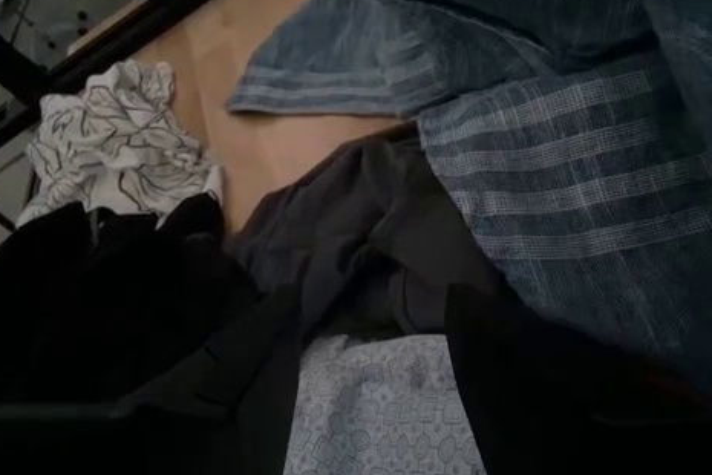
The axial distance from the jaws to the white cloth at 115,157 is twenty-six centimetres.
The horizontal offset in the image from the tool tip to the white cloth at 115,157 is sixteen centimetres left.
